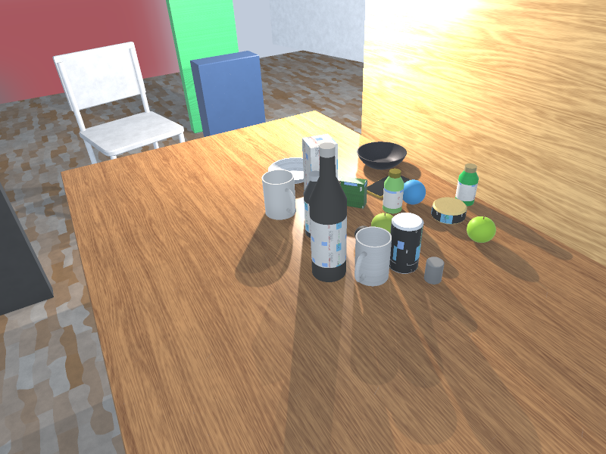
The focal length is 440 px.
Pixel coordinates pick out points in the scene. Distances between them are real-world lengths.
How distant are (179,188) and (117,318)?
21.29 inches

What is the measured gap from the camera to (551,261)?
97.0 centimetres

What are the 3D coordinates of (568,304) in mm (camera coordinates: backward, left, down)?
(-861, -522, 153)

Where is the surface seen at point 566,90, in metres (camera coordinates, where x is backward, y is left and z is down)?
(-1.154, -0.696, -0.361)

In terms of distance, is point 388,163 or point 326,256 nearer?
point 326,256

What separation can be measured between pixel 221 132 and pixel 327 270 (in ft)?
6.641

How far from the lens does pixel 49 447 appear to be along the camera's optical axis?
4.532 ft

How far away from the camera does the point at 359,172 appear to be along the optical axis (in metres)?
1.360

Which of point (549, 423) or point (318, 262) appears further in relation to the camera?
point (318, 262)

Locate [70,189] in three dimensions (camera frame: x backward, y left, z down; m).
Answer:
(-1.354, 0.719, -0.116)

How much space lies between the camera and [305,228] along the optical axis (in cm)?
108.6

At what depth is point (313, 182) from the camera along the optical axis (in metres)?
1.011

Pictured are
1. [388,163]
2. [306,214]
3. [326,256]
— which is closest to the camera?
[326,256]

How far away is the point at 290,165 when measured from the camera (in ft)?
4.561

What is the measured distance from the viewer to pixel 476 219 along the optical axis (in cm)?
102.2

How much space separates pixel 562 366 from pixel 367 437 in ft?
1.192

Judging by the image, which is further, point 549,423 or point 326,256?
point 326,256

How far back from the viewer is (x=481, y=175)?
149.6 centimetres

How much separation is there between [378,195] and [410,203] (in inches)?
3.72

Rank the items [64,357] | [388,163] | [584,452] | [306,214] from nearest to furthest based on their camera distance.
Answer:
[584,452]
[306,214]
[388,163]
[64,357]

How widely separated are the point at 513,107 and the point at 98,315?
1249 millimetres

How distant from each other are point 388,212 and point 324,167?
397 millimetres

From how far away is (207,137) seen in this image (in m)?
1.653
